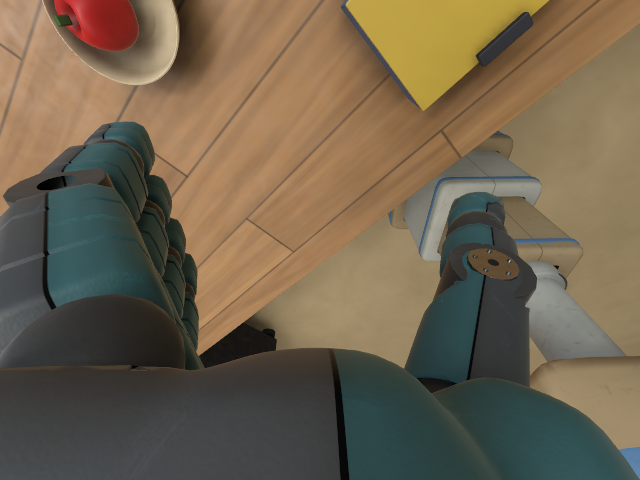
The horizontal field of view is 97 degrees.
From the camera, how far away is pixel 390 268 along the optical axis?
5.936ft

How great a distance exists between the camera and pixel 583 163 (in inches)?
55.08

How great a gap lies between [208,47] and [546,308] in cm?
69.0

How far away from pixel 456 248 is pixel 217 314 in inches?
29.68

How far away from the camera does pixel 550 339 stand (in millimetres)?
478

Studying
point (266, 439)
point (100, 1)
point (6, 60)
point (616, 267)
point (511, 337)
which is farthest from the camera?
point (616, 267)

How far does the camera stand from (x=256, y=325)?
84.43 inches

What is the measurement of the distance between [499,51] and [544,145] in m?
1.326

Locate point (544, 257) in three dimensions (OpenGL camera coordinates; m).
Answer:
(0.439, -0.034, -0.557)

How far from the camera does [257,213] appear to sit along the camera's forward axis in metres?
0.574

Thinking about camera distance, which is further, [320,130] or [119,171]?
[320,130]

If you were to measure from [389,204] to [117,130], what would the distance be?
497 mm

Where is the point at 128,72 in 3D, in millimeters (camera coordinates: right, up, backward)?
(-263, 230, -391)

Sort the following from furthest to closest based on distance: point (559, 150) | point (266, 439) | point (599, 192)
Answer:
point (599, 192)
point (559, 150)
point (266, 439)

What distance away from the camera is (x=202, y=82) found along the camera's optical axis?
0.430 meters

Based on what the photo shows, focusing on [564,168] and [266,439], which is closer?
[266,439]

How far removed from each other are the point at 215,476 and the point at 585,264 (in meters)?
2.484

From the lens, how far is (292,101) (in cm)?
44.8

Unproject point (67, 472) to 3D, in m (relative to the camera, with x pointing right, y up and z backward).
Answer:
(-0.025, -0.023, -0.028)

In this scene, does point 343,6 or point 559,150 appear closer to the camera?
point 343,6

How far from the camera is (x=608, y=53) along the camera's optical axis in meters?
1.118

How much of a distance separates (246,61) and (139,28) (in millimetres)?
141

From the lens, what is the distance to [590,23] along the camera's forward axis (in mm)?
395
